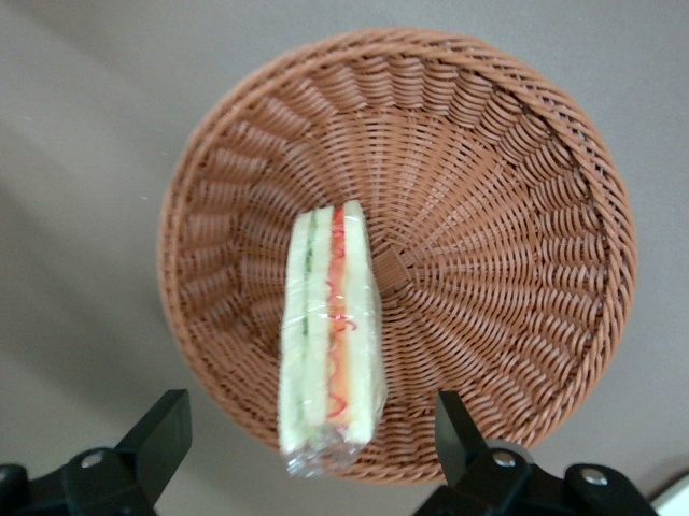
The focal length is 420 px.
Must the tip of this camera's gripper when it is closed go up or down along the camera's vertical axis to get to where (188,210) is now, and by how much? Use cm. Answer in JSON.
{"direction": "up", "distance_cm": 8.7}

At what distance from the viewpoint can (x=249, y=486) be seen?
1.240 feet

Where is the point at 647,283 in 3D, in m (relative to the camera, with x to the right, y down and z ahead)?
(0.212, 0.014, 0.293)

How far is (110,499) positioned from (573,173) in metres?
0.256

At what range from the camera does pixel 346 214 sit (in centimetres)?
26.6

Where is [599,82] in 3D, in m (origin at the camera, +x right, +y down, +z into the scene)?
(0.161, -0.116, 0.266)

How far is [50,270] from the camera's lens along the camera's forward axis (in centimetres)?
34.6

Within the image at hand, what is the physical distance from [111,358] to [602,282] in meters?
0.381

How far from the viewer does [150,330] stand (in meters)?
0.349

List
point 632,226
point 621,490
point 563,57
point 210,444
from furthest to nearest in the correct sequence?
point 210,444 → point 563,57 → point 632,226 → point 621,490

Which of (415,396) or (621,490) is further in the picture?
(415,396)

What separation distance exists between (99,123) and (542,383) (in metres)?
0.368

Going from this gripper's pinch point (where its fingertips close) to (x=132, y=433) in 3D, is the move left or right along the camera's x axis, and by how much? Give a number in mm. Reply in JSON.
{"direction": "left", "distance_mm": 48}

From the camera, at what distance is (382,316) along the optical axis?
0.307 m

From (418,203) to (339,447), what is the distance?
0.535 feet

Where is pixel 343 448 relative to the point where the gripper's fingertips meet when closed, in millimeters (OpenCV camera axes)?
(10, 41, 46)

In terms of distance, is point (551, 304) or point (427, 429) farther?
point (427, 429)

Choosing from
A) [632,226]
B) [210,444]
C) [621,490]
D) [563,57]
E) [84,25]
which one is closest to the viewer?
[621,490]

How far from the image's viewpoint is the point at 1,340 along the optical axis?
36.8 cm

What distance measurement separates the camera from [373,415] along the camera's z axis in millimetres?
216

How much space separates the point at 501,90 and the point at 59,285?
0.366 m

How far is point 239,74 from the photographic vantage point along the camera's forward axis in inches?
11.41

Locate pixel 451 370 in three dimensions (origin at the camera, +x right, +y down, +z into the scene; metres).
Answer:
(0.079, 0.081, 0.315)

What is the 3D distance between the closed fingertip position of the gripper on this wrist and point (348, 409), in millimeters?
55

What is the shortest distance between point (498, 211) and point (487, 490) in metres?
0.218

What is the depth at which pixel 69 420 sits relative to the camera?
0.382 m
